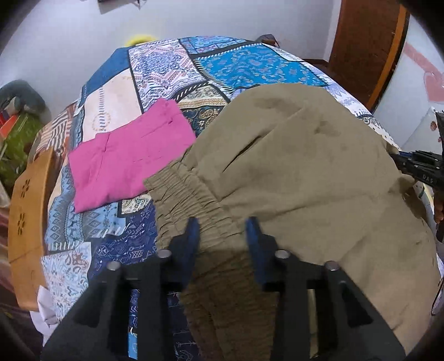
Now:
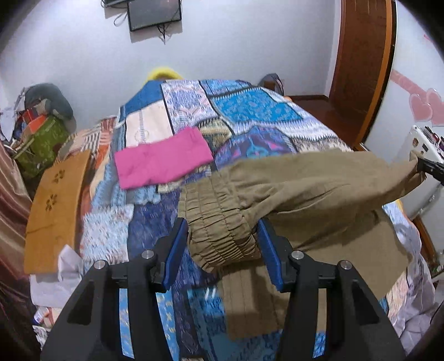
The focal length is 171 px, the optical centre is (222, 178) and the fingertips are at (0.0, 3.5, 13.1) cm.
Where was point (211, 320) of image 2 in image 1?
out of view
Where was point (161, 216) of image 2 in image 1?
[125, 259]
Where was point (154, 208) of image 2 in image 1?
[115, 246]
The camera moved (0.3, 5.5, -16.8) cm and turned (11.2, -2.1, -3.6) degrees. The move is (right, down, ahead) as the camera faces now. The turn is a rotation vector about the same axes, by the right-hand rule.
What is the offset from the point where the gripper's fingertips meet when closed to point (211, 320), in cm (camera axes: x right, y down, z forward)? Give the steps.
Match in image 1: out of view, so can't triangulate
Depth by eye ≈ 14.7 cm
Right of the camera ≈ -1.3 cm
Down from the camera ≈ 16.4 cm
Offset = (right, down, depth) − fingertips = (-1.3, 16.4, 14.7) − (0.0, 3.5, 13.1) = (-1.3, 12.9, 1.6) cm
Would the fingertips close on that exact spot? no
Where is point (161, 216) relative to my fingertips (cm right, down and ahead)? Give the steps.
Match in image 1: (125, 259)
Lens distortion: too large to triangulate
Depth by eye ≈ 31.2 cm
Right of the camera ≈ -12.0 cm
Down from the camera ≈ 7.3 cm
Offset = (right, down, depth) − fingertips = (-12.0, 7.3, 31.2) − (0.0, 3.5, 13.1) = (-12.0, 3.8, 18.1) cm
Would the fingertips close on that exact spot? no
